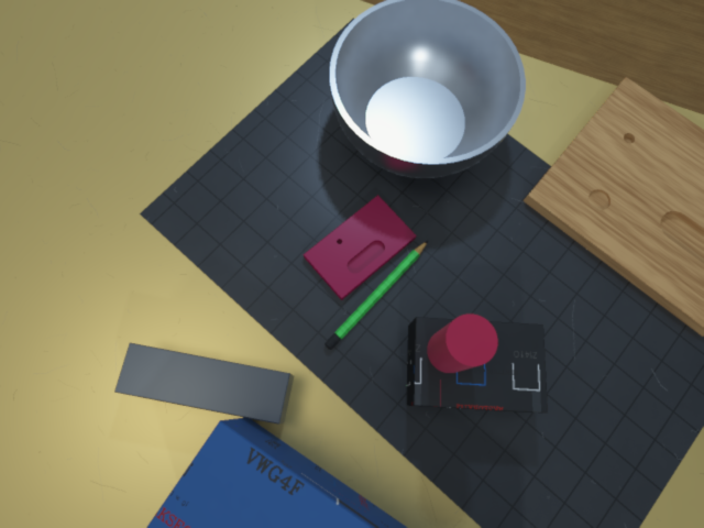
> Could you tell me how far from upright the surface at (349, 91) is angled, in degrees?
33
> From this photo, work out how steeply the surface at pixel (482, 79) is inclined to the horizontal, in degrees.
59
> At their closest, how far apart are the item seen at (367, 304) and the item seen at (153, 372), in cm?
3.4
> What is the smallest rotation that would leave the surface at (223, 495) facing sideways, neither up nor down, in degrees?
90
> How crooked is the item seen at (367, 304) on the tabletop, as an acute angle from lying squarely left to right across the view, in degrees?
47
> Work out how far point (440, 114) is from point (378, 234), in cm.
13.2
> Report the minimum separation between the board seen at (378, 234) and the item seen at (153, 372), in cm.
7.1
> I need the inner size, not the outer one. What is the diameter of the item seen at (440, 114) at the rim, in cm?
14.7
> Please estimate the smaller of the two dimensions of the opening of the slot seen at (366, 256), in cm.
1.3
